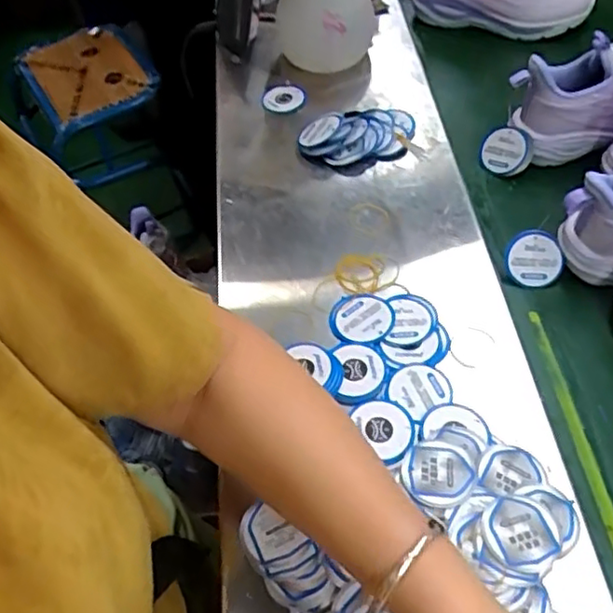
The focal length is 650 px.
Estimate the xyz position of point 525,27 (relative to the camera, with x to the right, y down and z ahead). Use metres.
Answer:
(0.247, -0.315, 0.728)

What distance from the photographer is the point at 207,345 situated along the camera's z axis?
1.120 feet

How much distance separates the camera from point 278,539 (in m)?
0.414

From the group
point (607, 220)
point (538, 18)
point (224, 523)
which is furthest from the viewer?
point (538, 18)

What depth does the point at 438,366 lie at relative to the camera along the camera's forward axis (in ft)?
1.595

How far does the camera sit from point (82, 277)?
281mm

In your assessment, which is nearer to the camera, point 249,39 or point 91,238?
point 91,238

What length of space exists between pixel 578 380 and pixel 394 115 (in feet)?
0.994

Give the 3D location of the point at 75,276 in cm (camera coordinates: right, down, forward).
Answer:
(-9.9, -1.3, 27.8)

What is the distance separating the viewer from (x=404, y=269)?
554mm

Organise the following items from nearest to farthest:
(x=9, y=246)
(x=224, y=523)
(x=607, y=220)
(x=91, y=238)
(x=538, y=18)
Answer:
(x=9, y=246) < (x=91, y=238) < (x=224, y=523) < (x=607, y=220) < (x=538, y=18)

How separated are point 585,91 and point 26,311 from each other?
511mm

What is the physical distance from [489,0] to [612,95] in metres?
0.227

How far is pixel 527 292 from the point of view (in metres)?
0.561

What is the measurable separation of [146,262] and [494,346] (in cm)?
29.7

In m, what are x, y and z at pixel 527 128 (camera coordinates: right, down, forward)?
(0.209, -0.169, 0.611)

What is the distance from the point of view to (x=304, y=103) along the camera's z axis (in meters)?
0.674

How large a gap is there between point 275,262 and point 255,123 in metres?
0.190

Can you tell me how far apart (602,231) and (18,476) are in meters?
0.456

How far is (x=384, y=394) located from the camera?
1.562 ft

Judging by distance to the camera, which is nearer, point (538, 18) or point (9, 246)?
point (9, 246)

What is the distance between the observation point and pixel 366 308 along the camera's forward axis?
0.521 meters

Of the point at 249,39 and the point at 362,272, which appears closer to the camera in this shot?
the point at 362,272
